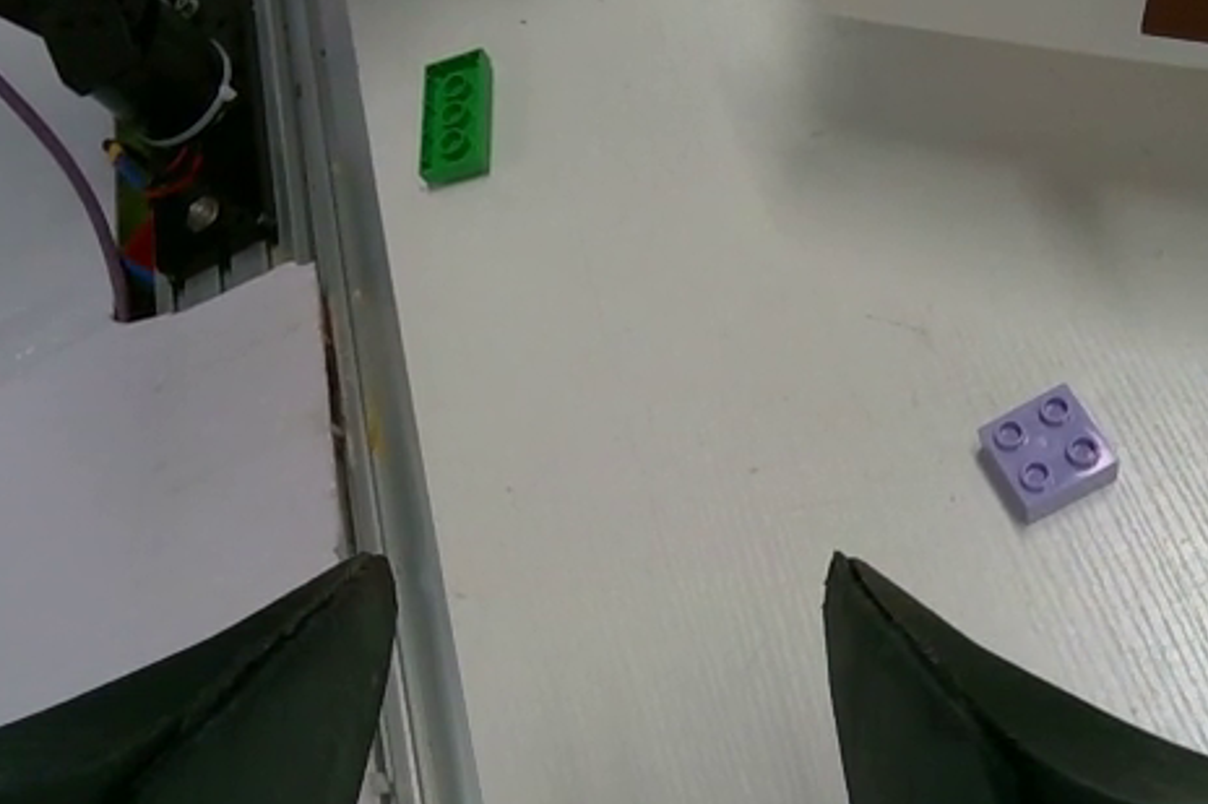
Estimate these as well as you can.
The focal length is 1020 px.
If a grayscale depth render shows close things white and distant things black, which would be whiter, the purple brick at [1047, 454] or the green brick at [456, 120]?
the purple brick

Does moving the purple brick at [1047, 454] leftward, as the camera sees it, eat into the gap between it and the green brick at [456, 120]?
yes

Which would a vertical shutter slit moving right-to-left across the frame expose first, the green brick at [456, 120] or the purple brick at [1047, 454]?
the purple brick

